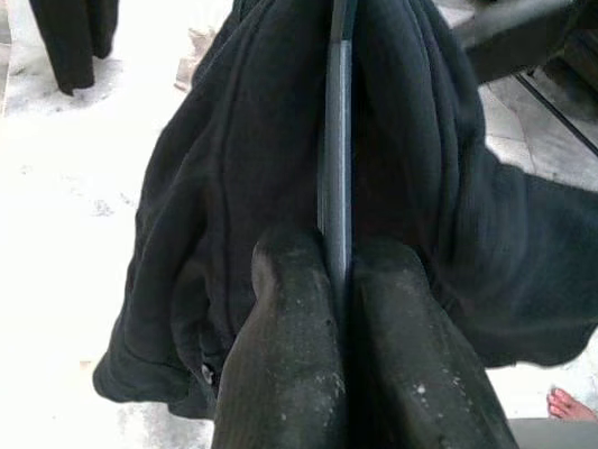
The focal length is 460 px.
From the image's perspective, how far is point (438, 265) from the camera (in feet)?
0.351

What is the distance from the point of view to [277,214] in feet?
0.421

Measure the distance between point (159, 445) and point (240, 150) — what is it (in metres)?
0.696

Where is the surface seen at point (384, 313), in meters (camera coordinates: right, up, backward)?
(0.012, -0.013, -0.064)

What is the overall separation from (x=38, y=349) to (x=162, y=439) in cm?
24.1

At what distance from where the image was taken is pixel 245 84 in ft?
0.370

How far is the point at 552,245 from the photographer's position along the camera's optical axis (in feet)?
0.371

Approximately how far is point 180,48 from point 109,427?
0.824 m

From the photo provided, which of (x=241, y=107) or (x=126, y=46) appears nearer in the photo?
(x=241, y=107)

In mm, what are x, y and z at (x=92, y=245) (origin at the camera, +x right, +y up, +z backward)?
(-369, -37, -804)

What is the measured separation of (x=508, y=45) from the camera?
0.153m

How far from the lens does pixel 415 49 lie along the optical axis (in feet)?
0.324

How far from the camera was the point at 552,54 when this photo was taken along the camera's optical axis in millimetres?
162

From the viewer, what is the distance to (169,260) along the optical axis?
0.168m

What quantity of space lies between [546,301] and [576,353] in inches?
1.85

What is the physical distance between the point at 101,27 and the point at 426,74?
98.7cm

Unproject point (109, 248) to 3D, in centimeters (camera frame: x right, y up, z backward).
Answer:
(-34.1, -4.3, -81.0)

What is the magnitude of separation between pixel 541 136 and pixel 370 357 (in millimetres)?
1419

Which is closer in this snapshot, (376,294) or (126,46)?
(376,294)

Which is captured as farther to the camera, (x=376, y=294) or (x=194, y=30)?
(x=194, y=30)

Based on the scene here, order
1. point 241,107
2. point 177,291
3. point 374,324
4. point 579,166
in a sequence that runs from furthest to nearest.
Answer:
point 579,166 → point 177,291 → point 241,107 → point 374,324

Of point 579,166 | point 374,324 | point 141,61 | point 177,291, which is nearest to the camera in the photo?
point 374,324

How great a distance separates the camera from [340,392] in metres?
0.057
